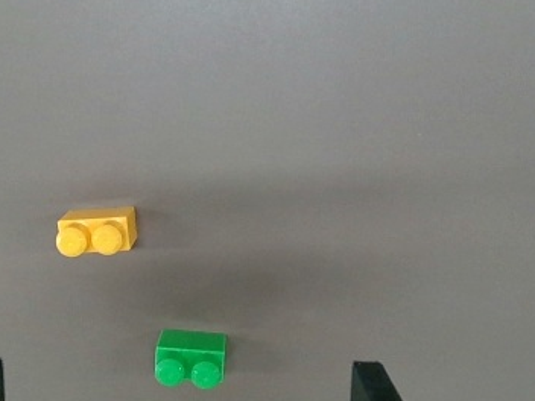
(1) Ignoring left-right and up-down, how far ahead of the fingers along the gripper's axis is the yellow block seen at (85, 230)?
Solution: 0.351 metres from the fingertips.
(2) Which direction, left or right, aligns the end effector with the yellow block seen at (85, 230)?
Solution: I'd say left.
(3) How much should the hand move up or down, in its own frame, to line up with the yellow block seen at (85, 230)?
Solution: Go 0.037 metres down.
